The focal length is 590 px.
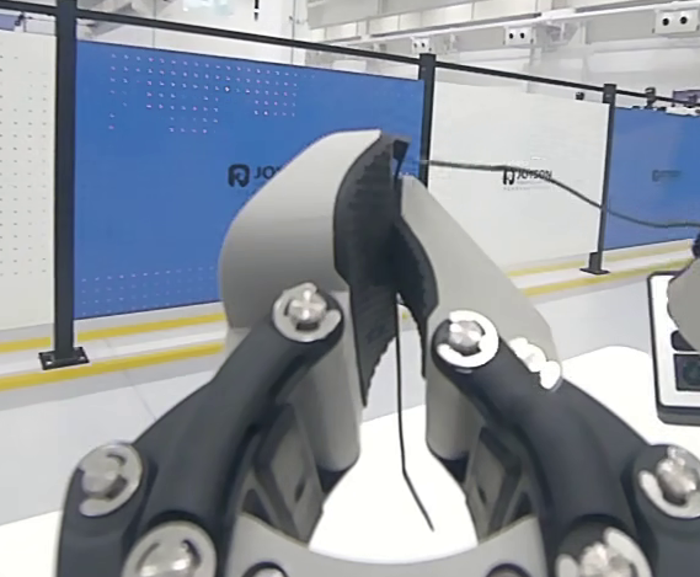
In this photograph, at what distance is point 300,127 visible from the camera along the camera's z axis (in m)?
2.148

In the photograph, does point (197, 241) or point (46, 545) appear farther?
point (197, 241)

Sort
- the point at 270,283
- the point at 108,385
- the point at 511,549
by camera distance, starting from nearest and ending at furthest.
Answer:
the point at 511,549
the point at 270,283
the point at 108,385

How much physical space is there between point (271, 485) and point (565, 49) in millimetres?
7675

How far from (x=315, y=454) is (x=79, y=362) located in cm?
209.7

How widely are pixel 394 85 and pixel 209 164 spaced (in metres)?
0.821

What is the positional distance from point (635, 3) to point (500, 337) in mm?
7381

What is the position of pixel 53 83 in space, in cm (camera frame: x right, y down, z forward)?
(-90.4, -61.8, 173.6)

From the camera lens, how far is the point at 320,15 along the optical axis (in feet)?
23.861

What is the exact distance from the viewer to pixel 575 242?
337.5cm

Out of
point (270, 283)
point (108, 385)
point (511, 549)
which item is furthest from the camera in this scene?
point (108, 385)

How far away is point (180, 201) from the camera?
2.044 meters

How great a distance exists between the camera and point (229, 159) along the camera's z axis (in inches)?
81.84

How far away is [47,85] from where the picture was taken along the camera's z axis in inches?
68.38

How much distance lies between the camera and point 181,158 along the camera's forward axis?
199.7 centimetres

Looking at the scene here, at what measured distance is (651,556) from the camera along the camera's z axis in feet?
0.243

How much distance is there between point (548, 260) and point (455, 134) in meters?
1.085

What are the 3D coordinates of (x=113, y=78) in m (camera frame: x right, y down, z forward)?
(-0.753, -0.663, 1.812)

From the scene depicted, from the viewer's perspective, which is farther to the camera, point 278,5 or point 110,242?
point 278,5

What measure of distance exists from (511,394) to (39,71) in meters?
2.000

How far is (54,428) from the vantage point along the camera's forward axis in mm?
1762

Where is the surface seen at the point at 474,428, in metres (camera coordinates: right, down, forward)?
(0.019, 0.021, 0.094)
